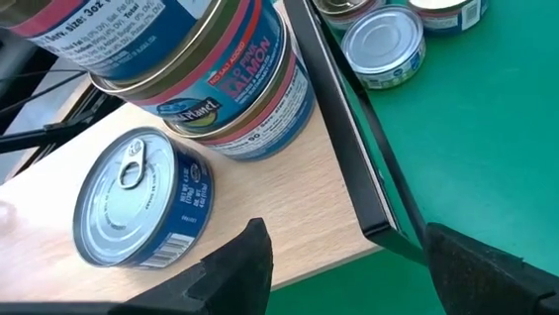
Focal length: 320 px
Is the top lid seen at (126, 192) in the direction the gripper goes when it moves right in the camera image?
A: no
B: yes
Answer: A
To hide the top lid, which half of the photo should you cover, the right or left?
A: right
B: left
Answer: B
